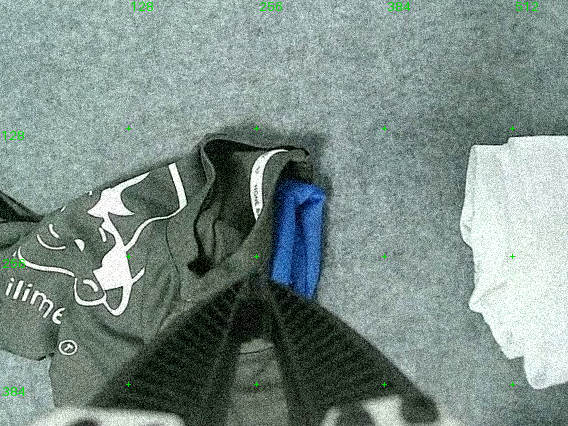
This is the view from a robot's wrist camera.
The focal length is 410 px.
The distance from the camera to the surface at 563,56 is 26.0cm.
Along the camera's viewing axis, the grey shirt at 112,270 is 26.5cm out.
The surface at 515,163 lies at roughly 24.4cm from the camera.
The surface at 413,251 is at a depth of 27.5cm.
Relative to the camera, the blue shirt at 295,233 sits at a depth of 26.3cm.
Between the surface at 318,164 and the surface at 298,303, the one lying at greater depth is the surface at 318,164.
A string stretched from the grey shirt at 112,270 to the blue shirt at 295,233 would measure 11.9cm.
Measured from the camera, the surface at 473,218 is 25.9cm away.
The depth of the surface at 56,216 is 27.7cm.
